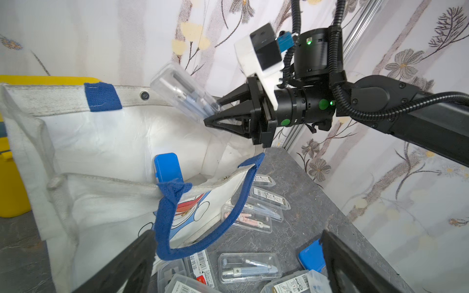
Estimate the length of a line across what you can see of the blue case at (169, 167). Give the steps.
Real size: about 4.8 cm
Edges: (155, 169), (179, 166)
Size in the image = sqrt((179 - 155)^2 + (169 - 166)^2) = 24 px
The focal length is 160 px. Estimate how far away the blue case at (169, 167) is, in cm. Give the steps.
Distance = focal length * real size / size in the image = 160 * 4.8 / 24 = 32.0 cm
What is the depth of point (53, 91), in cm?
17.4
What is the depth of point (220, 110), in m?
0.247
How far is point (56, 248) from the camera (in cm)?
24.3
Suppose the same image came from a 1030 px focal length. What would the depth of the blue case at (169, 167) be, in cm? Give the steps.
Distance = focal length * real size / size in the image = 1030 * 4.8 / 24 = 206.0 cm
